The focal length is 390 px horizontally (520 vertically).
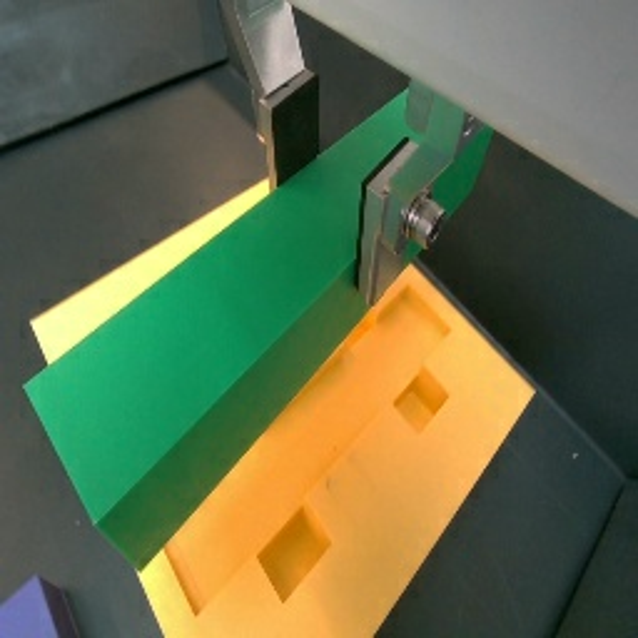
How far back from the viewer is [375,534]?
0.20 metres

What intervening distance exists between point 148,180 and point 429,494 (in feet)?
1.11

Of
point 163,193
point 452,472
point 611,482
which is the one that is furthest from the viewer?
point 163,193

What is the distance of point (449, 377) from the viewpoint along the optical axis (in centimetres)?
25.1

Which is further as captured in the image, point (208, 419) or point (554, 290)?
point (554, 290)

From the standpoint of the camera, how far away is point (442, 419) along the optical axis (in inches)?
9.27

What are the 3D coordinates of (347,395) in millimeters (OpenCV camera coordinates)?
(23, 37, 250)

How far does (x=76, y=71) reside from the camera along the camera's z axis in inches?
16.31

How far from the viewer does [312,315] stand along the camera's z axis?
12.1cm

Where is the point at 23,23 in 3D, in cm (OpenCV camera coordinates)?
(-29.2, -22.4, 39.1)

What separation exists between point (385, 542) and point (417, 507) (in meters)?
0.02

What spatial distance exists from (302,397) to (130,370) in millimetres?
153

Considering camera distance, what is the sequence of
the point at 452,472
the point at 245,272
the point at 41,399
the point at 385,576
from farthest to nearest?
the point at 452,472
the point at 385,576
the point at 245,272
the point at 41,399

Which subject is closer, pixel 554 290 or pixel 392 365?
pixel 392 365

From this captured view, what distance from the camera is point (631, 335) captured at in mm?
260

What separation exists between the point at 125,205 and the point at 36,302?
103mm

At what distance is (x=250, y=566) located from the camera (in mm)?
190

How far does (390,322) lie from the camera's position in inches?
11.03

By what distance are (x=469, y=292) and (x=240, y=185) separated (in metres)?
0.24

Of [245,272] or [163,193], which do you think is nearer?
[245,272]

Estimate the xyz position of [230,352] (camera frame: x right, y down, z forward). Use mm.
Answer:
(-22, 7, 107)

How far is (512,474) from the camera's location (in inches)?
11.10

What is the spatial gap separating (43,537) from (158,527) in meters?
0.19
